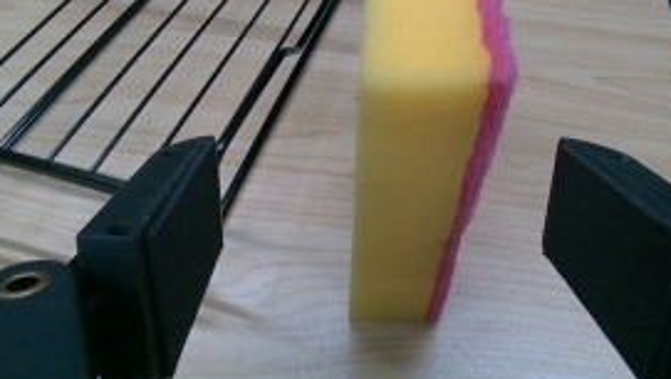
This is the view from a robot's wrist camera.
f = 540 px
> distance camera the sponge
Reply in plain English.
The range from the camera to the sponge is 0.103 metres.
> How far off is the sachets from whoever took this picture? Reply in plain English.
I can't spot any sachets.
